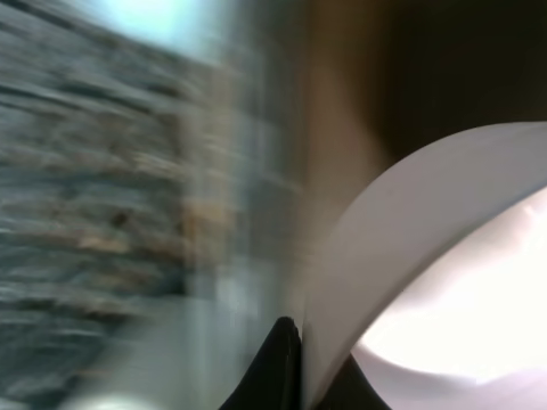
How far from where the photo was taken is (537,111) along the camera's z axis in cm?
19.9

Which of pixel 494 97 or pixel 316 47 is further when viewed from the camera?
pixel 316 47

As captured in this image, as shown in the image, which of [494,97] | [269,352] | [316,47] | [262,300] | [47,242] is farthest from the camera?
[47,242]

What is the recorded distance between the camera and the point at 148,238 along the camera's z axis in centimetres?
28.1

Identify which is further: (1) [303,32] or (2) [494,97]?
(1) [303,32]

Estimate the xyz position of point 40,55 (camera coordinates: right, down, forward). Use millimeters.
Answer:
(-169, -109, 278)

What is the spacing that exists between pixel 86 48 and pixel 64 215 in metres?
0.12

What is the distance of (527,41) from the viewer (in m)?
0.20

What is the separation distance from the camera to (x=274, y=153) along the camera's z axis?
0.25 meters

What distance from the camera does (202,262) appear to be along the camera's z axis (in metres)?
0.27

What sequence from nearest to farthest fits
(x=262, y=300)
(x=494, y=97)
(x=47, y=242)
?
(x=494, y=97)
(x=262, y=300)
(x=47, y=242)

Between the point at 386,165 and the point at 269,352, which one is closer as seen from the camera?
the point at 269,352

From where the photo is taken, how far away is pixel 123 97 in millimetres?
269

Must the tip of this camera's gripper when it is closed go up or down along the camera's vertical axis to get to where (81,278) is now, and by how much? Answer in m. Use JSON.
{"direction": "down", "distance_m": 0.023}

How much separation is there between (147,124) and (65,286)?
14.5cm

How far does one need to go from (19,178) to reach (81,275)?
0.09 metres

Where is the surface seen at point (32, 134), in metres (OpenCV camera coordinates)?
(-0.181, -0.053, 0.289)

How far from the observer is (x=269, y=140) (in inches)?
9.80

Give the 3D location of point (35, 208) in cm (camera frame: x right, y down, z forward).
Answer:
(-18.3, 0.3, 29.7)

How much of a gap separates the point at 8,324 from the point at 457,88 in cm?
37.4

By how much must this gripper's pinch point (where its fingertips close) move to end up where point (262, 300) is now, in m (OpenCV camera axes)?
(-0.013, 0.034, 0.169)

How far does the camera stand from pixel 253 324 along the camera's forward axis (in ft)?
0.88

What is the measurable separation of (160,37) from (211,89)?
50 millimetres

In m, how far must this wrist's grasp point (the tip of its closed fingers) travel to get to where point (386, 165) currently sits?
0.16

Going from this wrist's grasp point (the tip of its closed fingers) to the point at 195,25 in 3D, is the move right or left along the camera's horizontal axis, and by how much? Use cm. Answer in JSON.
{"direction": "left", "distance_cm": 5.7}

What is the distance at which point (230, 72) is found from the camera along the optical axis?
9.82 inches

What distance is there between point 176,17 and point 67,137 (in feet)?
0.39
